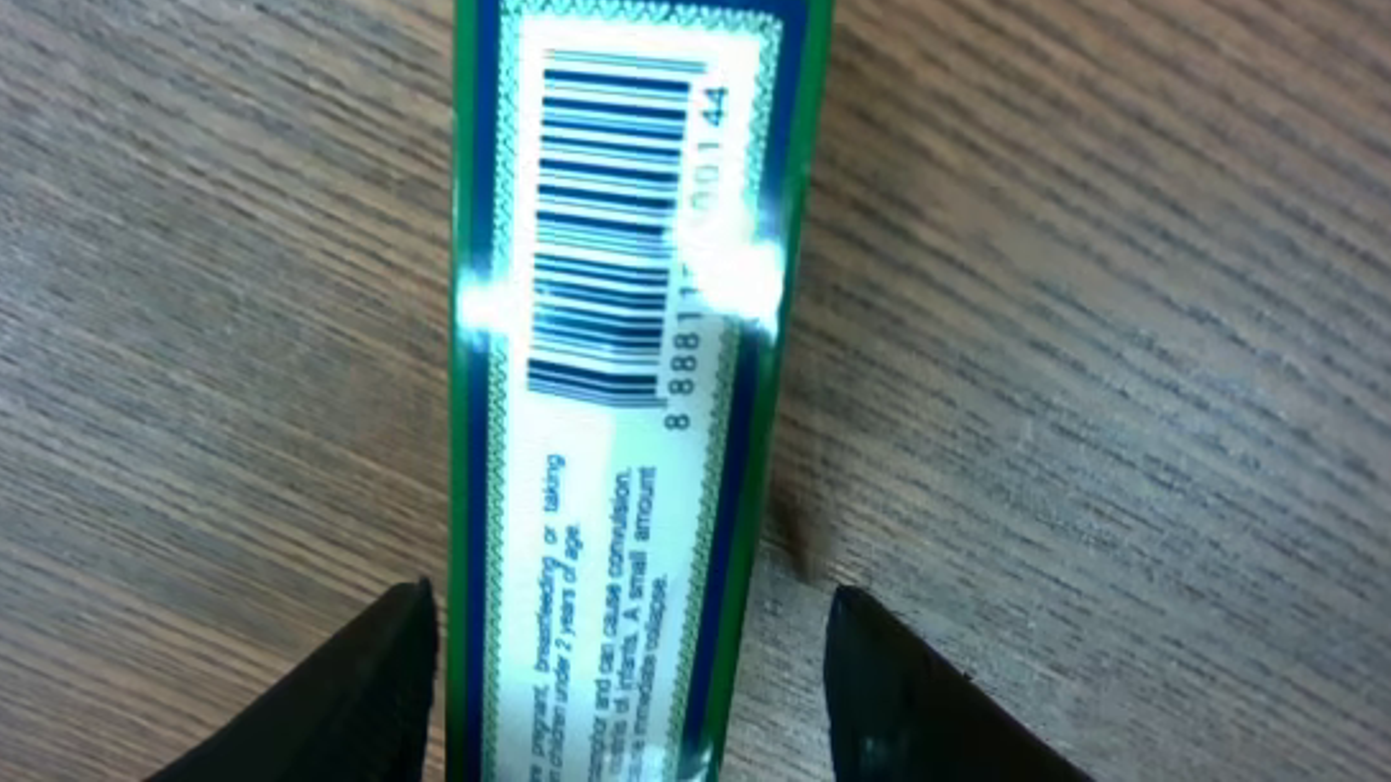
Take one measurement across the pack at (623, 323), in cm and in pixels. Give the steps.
True span ~ 2.5 cm
Opposite edges: (453, 318), (783, 328)
Span in the image = sqrt((783 - 453)**2 + (328 - 318)**2) = 330 px
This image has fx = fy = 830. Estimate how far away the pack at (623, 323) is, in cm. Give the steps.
Depth = focal length * true span / span in the image = 830 * 2.5 / 330 = 6.3 cm
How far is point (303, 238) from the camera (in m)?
0.092
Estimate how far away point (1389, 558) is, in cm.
10.0
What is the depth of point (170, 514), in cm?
10.3
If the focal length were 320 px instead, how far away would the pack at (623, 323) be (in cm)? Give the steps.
Depth = focal length * true span / span in the image = 320 * 2.5 / 330 = 2.4 cm
